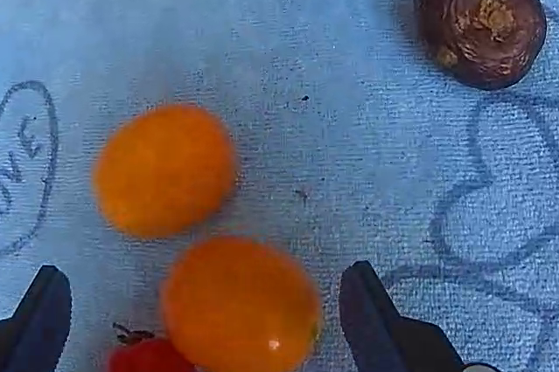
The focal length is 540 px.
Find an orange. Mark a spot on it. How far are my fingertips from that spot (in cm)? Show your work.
Where the fingertips would meet: pixel (209, 283), depth ≈ 12.9 cm
Orange: pixel (241, 309), depth ≈ 12.3 cm
Forward = object depth - fingertip depth = 12.3 - 12.9 = -0.6 cm
Right of the fingertips ≈ 0.7 cm
Down from the fingertips ≈ 0.5 cm
Total distance = √(forward² + right² + down²) = √((-0.6)² + 0.7² + 0.5²) = 1.0 cm
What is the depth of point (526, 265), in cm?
12.4
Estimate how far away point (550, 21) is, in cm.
14.9
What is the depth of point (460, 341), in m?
0.122
